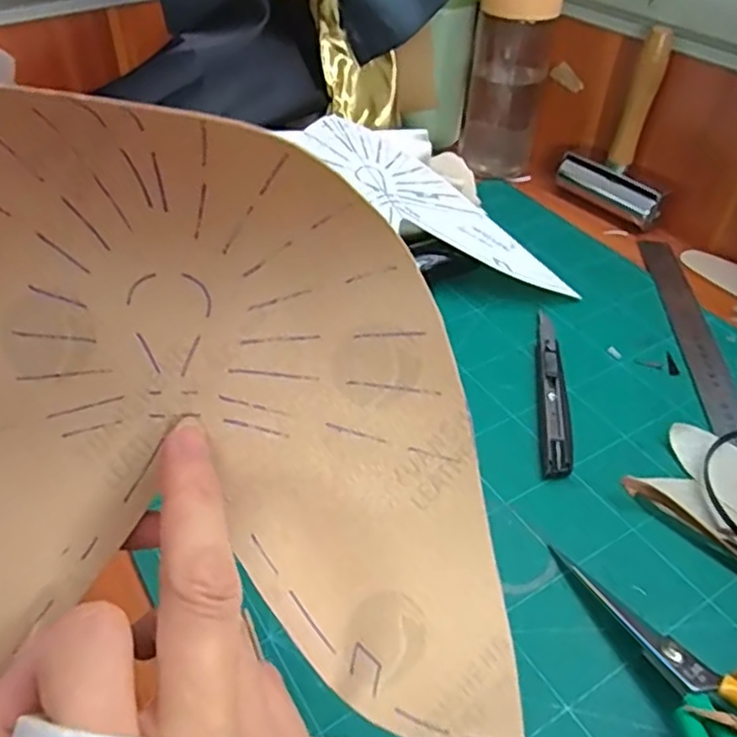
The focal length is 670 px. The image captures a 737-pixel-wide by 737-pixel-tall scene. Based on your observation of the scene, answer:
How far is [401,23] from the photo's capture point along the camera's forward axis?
0.61m

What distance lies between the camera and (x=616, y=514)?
1.253 feet

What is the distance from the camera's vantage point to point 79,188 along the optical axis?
186 mm

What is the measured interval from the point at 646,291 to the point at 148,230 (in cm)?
45.2

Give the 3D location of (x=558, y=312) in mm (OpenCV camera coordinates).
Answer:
(145, -43, 513)

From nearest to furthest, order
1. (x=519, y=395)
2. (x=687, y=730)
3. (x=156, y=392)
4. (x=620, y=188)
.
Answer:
1. (x=156, y=392)
2. (x=687, y=730)
3. (x=519, y=395)
4. (x=620, y=188)

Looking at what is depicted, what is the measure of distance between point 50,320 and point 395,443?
0.11m

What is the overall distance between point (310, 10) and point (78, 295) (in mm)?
527

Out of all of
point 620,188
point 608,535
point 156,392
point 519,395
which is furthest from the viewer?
point 620,188

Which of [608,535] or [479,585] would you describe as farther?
[608,535]

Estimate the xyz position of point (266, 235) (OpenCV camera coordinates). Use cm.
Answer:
(-2.9, -3.7, 18.8)

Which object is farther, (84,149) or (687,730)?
(687,730)

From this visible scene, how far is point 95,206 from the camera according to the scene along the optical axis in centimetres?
18.9

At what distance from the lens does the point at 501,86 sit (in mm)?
638

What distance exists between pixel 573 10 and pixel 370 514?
567 millimetres

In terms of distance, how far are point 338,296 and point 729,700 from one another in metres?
0.25

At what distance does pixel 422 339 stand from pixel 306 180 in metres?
0.06

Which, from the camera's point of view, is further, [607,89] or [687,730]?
[607,89]

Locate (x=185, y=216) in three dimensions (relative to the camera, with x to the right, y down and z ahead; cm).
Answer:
(-5.1, -4.3, 18.8)

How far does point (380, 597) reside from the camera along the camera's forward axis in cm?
21.2

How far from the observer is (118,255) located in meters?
0.19

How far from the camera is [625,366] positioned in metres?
0.47

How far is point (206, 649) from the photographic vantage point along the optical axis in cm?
16.2
